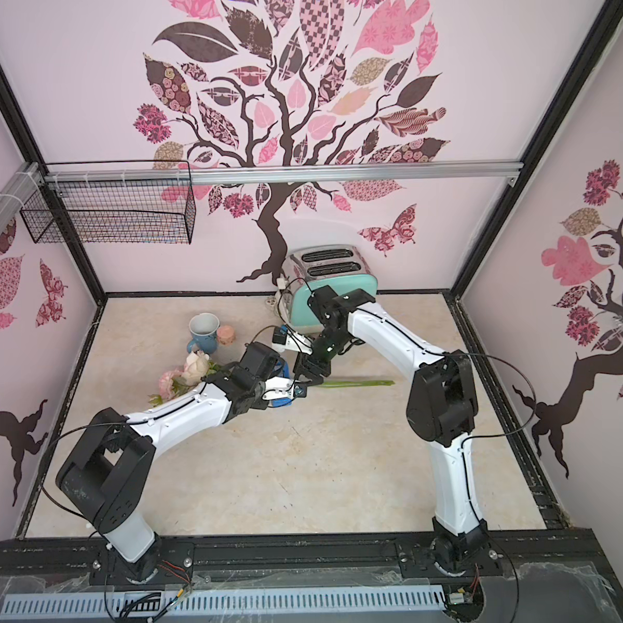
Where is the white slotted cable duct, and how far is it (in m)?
(394, 597), 0.720 m
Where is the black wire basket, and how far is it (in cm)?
(96, 209), 122.7 cm
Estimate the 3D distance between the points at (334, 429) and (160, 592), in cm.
50.2
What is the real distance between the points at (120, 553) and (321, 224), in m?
0.915
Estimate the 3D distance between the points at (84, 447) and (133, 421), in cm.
6.5
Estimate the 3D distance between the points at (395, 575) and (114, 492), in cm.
59.8
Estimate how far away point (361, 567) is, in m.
0.749
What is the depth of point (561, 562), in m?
0.755
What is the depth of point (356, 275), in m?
1.027
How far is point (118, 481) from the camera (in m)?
0.446
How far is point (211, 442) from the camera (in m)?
0.918
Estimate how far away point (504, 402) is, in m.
1.039
